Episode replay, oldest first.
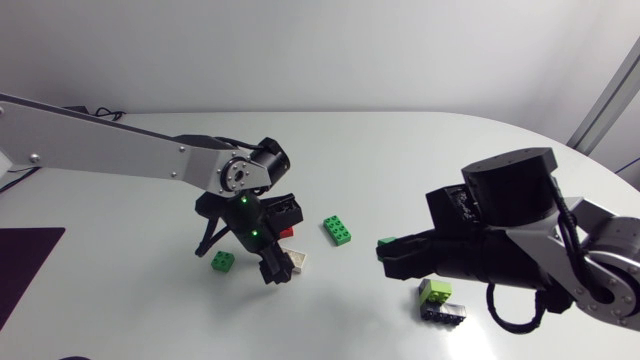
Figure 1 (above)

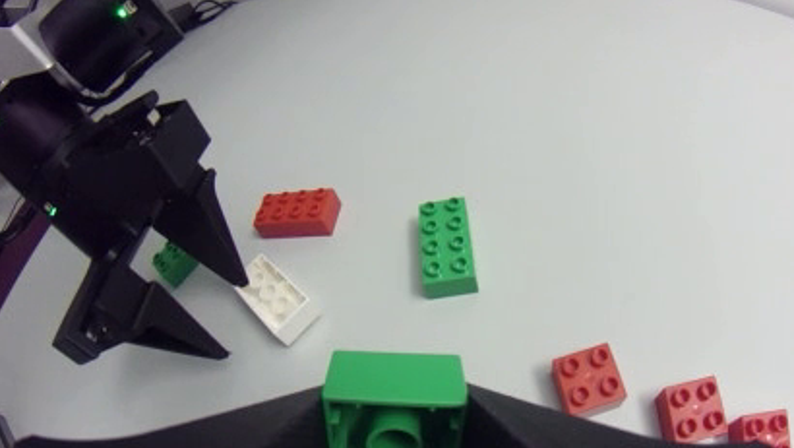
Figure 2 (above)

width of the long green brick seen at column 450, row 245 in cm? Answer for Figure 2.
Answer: Roughly 3.3 centimetres.
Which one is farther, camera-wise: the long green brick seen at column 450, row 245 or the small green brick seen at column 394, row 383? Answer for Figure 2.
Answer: The long green brick.
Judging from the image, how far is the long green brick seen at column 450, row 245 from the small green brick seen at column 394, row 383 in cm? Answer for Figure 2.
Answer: Roughly 17.7 centimetres.
